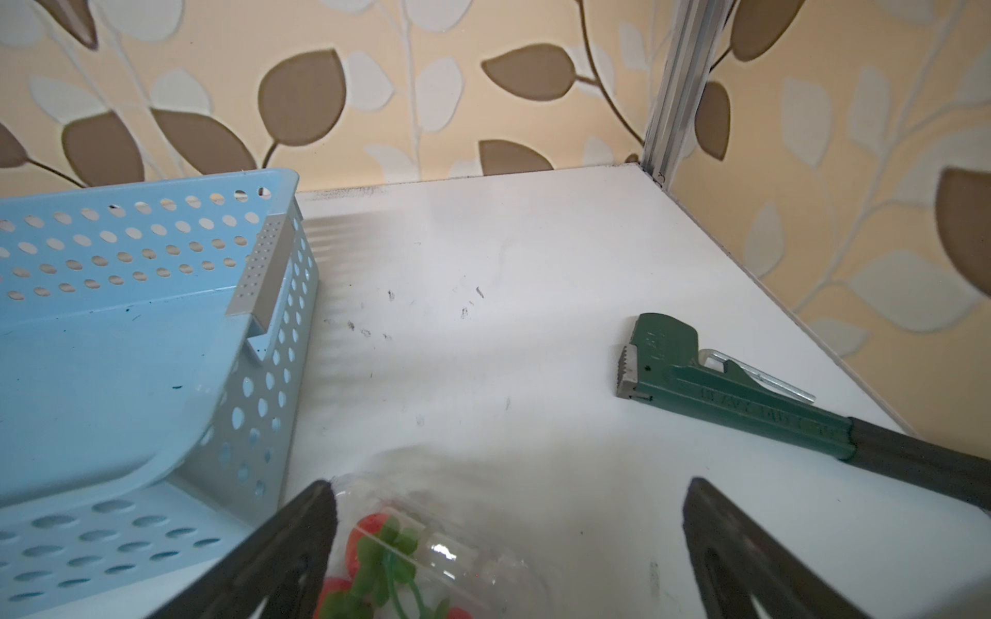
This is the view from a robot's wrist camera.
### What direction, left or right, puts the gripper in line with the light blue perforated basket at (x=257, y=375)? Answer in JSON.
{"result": "left"}

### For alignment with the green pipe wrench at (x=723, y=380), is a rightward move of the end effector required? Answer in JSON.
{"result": true}

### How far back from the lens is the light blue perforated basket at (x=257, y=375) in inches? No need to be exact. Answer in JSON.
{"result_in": 6}

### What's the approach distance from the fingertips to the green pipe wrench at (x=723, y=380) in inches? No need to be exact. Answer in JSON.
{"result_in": 4}

